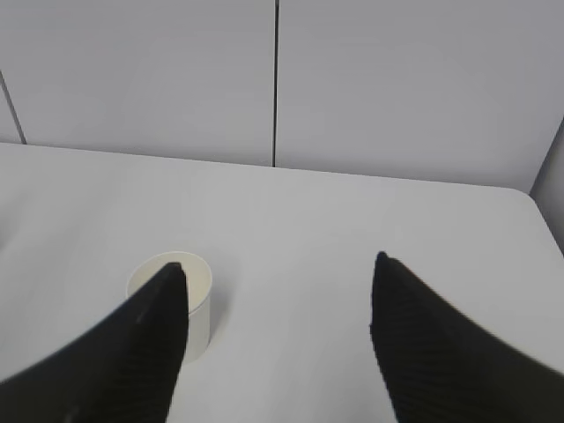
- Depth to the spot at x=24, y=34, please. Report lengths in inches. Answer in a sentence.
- The camera is 23.3 inches from the spot at x=24, y=34.
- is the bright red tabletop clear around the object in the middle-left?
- The tabletop is white, not red.
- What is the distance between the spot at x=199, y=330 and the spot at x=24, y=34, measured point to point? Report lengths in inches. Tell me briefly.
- Roughly 19.1 inches in a straight line.
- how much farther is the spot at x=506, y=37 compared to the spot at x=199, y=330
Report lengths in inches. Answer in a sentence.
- The gap is 5.8 inches.
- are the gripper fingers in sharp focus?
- No, they're blurry.
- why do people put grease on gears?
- It reduces friction and wear between the teeth.
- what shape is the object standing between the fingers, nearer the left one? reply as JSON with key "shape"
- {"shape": "cylinder"}
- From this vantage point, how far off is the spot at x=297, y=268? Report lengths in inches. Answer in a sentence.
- The spot at x=297, y=268 sits about 19.7 inches away.
